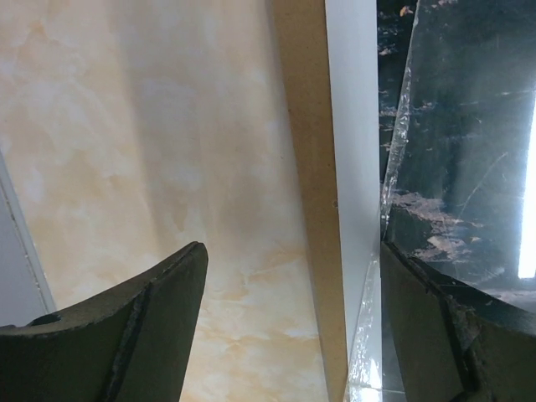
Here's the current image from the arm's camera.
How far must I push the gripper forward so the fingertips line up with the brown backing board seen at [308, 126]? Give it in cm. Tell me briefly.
3.1 centimetres along the approach axis.
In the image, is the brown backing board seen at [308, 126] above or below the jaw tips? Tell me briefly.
The brown backing board seen at [308, 126] appears above the jaw tips in the image.
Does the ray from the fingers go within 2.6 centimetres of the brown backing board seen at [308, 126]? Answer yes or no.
No.
